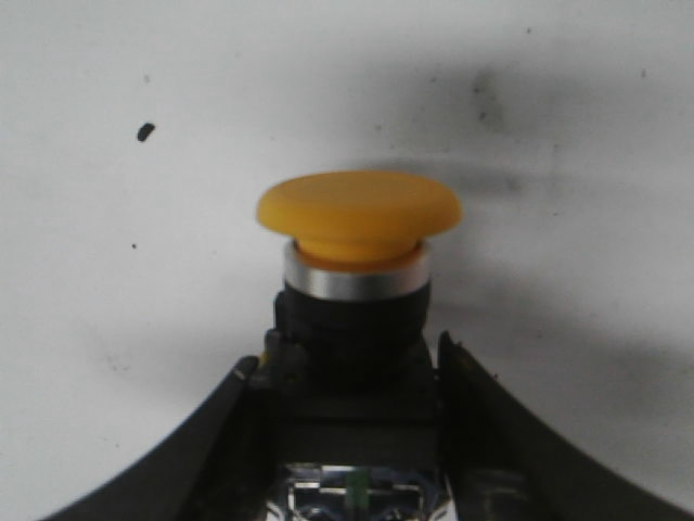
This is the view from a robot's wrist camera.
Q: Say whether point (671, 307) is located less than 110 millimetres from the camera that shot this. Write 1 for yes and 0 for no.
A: 0
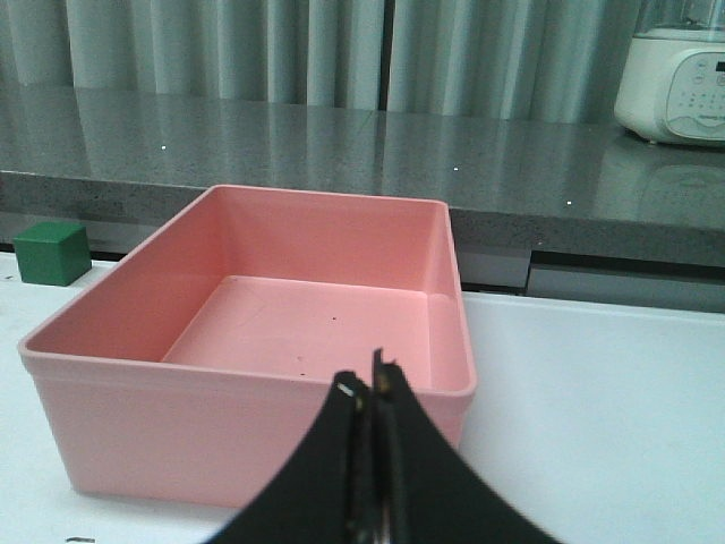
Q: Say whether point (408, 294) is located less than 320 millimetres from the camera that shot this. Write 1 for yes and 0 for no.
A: 0
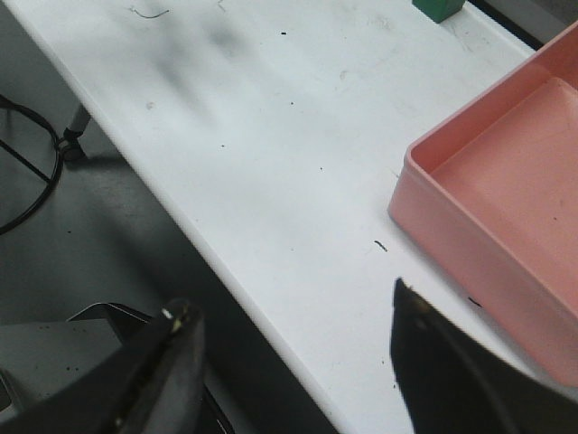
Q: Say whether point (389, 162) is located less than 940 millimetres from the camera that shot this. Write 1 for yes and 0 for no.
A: 1
